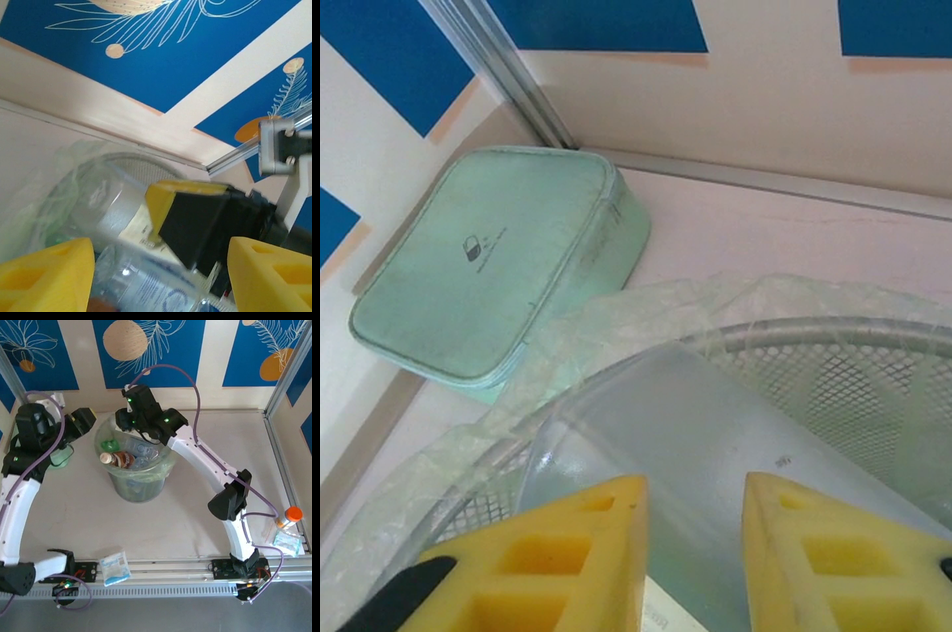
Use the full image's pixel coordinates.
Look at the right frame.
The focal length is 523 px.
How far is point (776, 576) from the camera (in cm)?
6.7
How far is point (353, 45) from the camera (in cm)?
48.0
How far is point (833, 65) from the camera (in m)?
0.424
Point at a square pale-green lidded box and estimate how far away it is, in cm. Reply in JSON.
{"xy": [497, 263], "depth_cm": 48.3}
